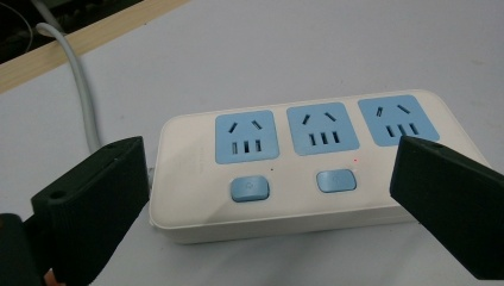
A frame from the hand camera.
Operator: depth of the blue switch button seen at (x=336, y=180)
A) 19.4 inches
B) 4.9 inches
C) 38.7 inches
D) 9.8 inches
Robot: B
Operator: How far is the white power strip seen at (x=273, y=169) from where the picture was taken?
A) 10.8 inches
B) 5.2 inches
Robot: B
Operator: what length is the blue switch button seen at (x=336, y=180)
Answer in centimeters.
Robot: 1.8 centimeters
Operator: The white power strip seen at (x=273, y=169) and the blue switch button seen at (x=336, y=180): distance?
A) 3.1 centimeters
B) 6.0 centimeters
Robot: A
